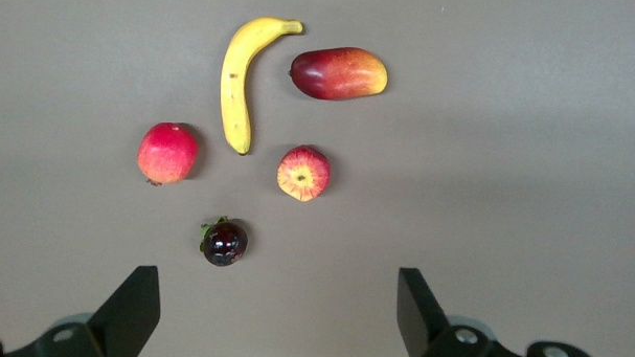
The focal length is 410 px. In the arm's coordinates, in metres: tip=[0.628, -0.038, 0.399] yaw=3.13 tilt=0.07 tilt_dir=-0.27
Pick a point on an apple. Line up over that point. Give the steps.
Apple: at (303, 172)
Where the gripper would land: (314, 165)
Offset right in the picture ≈ -0.014 m
Offset up in the picture ≈ -0.008 m
Picture right, in the arm's axes = (cos(yaw), sin(yaw)) = (cos(3.13), sin(3.13)) = (-1.000, 0.012)
Picture up, in the arm's axes = (-sin(yaw), cos(yaw)) = (-0.012, -1.000)
Move = offset right × picture right + offset up × picture up = -0.014 × (-1.000, 0.012) + (-0.008) × (-0.012, -1.000) = (0.014, 0.008) m
Goal = tip + move = (0.628, -0.038) + (0.014, 0.008) = (0.642, -0.030) m
Distance to move = √(0.014² + 0.008²) = 0.016 m
Lined up before moving (within 0.02 m)? 0.016 < 0.02, so yes
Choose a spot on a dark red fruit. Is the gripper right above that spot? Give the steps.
Dark red fruit: at (224, 240)
Where the gripper would land: (314, 165)
Offset right in the picture ≈ -0.124 m
Offset up in the picture ≈ -0.101 m
Picture right, in the arm's axes = (cos(yaw), sin(yaw)) = (cos(3.13), sin(3.13)) = (-1.000, 0.012)
Picture up, in the arm's axes = (-sin(yaw), cos(yaw)) = (-0.012, -1.000)
Move = offset right × picture right + offset up × picture up = -0.124 × (-1.000, 0.012) + (-0.101) × (-0.012, -1.000) = (0.125, 0.100) m
Goal = tip + move = (0.628, -0.038) + (0.125, 0.100) = (0.753, 0.062) m
Distance to move = √(0.125² + 0.100²) = 0.160 m
Lined up (within 0.02 m)? 0.160 ≥ 0.02, so no
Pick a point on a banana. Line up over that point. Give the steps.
Banana: at (259, 31)
Where the gripper would land: (314, 165)
Offset right in the picture ≈ -0.068 m
Offset up in the picture ≈ 0.170 m
Picture right, in the arm's axes = (cos(yaw), sin(yaw)) = (cos(3.13), sin(3.13)) = (-1.000, 0.012)
Picture up, in the arm's axes = (-sin(yaw), cos(yaw)) = (-0.012, -1.000)
Move = offset right × picture right + offset up × picture up = -0.068 × (-1.000, 0.012) + 0.170 × (-0.012, -1.000) = (0.066, -0.171) m
Goal = tip + move = (0.628, -0.038) + (0.066, -0.171) = (0.694, -0.209) m
Distance to move = √(0.066² + (-0.171)²) = 0.183 m
Lined up before moving (within 0.02 m)? 0.183 ≥ 0.02, so no
